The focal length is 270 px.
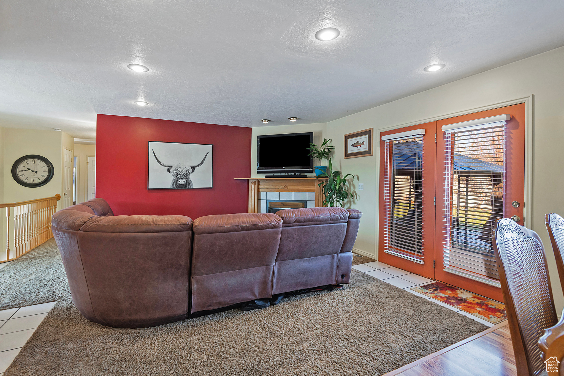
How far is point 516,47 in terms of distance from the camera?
7.47ft

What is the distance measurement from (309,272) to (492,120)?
91.6 inches

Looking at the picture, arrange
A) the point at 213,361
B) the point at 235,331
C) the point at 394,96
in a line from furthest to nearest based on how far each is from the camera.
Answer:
the point at 394,96 → the point at 235,331 → the point at 213,361

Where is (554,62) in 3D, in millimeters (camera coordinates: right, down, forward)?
(2301, -1063, 2285)

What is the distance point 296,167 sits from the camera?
537 cm

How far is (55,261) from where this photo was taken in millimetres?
4004

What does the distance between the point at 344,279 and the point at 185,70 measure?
9.10 feet

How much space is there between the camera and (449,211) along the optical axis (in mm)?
3088

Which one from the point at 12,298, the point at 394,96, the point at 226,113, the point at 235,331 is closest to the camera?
the point at 235,331

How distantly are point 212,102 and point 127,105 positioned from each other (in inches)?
53.2

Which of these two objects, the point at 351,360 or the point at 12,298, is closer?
the point at 351,360

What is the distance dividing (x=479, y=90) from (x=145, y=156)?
5045mm

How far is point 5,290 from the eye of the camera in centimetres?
288

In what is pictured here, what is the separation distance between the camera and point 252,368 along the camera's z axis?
165cm

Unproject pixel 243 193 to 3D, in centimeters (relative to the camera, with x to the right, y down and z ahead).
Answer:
(-82, 11, 573)

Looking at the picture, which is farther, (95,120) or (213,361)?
(95,120)

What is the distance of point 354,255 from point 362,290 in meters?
1.44

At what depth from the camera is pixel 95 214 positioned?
318 cm

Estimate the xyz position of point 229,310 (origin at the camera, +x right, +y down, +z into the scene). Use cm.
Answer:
(-47, 110, 242)

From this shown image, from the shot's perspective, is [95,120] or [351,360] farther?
[95,120]

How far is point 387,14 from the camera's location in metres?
1.85

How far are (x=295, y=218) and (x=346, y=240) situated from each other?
0.72m

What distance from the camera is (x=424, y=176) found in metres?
3.39
